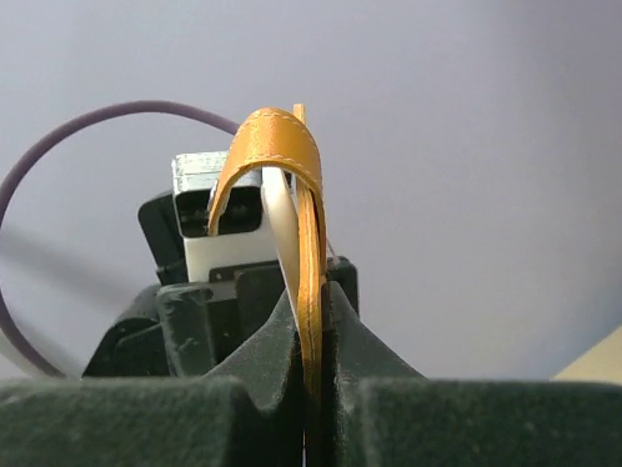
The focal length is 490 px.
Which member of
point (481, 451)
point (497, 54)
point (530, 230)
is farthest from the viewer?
point (530, 230)

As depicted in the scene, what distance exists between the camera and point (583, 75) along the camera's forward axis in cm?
57.2

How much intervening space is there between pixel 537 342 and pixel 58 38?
72.2 centimetres

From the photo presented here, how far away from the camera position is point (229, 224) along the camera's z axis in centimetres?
25.0

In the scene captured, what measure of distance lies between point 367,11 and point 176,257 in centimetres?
38.7

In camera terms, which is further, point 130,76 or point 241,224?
point 130,76

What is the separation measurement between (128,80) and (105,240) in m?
0.206

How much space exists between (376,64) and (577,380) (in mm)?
463

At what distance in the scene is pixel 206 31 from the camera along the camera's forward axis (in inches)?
22.23

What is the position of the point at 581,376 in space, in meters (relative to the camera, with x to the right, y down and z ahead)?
(0.339, 0.179, 0.603)

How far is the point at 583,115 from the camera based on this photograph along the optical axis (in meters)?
0.585

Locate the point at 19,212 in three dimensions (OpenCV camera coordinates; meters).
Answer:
(-0.378, -0.027, 0.636)

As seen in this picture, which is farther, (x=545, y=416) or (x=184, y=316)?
(x=184, y=316)

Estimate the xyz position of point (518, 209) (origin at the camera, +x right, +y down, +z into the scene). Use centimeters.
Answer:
(26.4, -3.1, 61.8)

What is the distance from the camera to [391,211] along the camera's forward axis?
62.4 cm

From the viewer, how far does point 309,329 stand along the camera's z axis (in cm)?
10.1

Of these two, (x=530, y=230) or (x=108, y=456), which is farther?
(x=530, y=230)

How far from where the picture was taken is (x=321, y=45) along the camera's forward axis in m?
0.568

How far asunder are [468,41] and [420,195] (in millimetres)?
187

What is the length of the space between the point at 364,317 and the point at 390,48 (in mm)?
346

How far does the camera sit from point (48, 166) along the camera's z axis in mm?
617

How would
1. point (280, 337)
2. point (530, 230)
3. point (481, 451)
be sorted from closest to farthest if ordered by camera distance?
point (481, 451) < point (280, 337) < point (530, 230)

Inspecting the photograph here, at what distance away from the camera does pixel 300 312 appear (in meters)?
0.105
